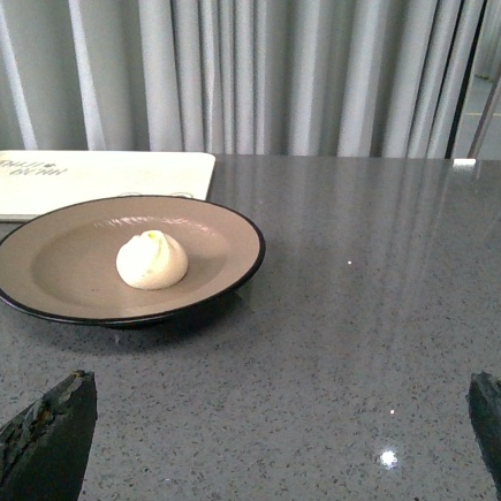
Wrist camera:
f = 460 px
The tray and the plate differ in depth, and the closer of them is the plate.
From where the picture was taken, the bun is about 358 millimeters away.
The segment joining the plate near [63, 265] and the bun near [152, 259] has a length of 90 millimeters.
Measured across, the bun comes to 57 millimeters.
